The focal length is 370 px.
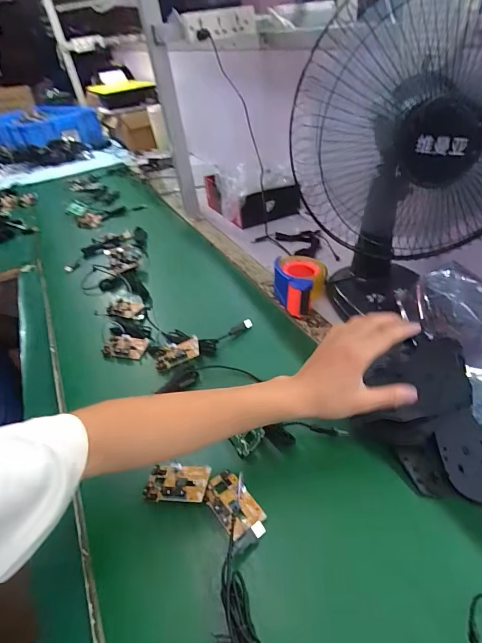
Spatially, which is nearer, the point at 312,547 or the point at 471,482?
the point at 471,482

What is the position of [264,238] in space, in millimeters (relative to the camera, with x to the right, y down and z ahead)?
(64, -211, 985)

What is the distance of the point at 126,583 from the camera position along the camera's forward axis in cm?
41.5

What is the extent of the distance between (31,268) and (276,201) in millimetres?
689

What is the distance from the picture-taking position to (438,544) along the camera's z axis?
0.384 metres

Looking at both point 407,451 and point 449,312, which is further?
point 449,312

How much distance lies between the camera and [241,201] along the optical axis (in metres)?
0.994

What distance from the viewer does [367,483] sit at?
0.441 meters

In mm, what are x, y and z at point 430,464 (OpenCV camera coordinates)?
(222, 169, 412)

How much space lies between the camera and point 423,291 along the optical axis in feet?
1.791

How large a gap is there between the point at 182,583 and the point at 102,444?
0.196m

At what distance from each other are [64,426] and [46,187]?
1.737m

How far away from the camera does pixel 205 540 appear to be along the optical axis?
43.2 cm

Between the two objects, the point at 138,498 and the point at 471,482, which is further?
the point at 138,498

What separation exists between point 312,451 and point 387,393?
138 millimetres

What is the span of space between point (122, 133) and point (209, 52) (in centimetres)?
74.3

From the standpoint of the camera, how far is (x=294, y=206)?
1.084 m

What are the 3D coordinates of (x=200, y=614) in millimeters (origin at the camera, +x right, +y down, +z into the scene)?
(-44, 325, 391)

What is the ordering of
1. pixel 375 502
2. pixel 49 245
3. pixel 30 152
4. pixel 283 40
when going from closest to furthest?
pixel 375 502, pixel 283 40, pixel 49 245, pixel 30 152

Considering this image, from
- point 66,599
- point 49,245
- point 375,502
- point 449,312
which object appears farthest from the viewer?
point 49,245

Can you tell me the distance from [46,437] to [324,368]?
0.275 meters

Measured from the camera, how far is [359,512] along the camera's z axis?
43.6 cm

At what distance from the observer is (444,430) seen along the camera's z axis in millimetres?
422
